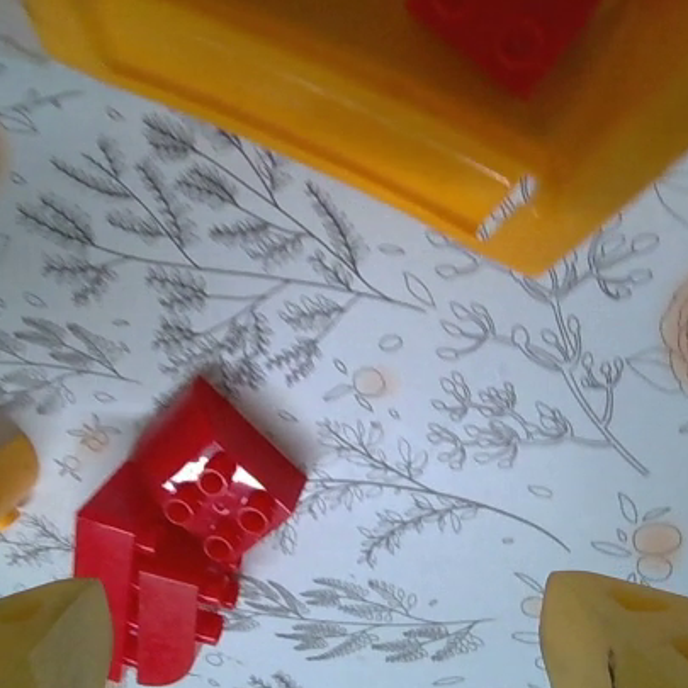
Question: With zero at the image's left edge, would a horizontal ruler reading at the red legos exceed one at the red brick at (515,5)?
Answer: no

Question: Scanning the picture left to right like English text, which would you reach first, the red brick at (515,5) or the red legos?
Answer: the red legos

Question: In a nearest-first ordering of the red brick at (515,5) and the red legos by distance from the camera, would placing the red legos first be correct or wrong?
Answer: wrong

Question: Using a depth slice that isolates whichever of the red brick at (515,5) and the red legos is nearer, would the slice contain the red legos?
Answer: no

